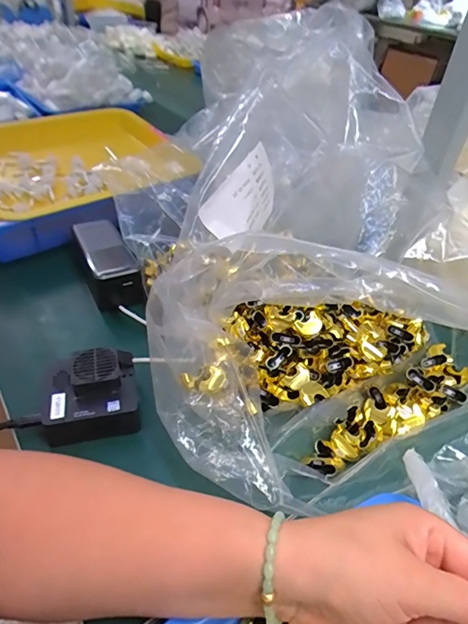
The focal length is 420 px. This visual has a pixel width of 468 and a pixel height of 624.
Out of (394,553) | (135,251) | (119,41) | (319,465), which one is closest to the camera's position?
(394,553)

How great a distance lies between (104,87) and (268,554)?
1.028 m

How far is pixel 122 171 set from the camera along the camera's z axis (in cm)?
57.4

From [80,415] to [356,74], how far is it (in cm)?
40.9

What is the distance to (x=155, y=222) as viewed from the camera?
1.882 ft

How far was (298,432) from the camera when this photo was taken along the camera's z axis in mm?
366

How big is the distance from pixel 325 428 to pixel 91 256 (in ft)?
1.040

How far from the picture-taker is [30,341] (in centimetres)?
45.7

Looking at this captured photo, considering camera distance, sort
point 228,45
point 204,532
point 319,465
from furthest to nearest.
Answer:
point 228,45 → point 319,465 → point 204,532

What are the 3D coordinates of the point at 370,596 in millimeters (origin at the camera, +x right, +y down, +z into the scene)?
(67, 140, 205)

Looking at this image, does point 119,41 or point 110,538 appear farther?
point 119,41

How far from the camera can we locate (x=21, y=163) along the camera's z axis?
634 mm

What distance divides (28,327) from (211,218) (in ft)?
0.825

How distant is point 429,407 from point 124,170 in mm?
471

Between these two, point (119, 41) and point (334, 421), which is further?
point (119, 41)

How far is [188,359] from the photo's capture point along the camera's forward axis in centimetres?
39.9

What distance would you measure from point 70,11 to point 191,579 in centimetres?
210.1

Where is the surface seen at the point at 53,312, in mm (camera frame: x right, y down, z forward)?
(-209, 0, 483)

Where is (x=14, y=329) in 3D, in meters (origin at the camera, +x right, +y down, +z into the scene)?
(-0.252, 0.020, 0.480)

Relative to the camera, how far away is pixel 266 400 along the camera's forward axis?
37.7 cm

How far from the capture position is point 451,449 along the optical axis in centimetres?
35.3

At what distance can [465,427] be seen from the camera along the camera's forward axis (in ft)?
1.187
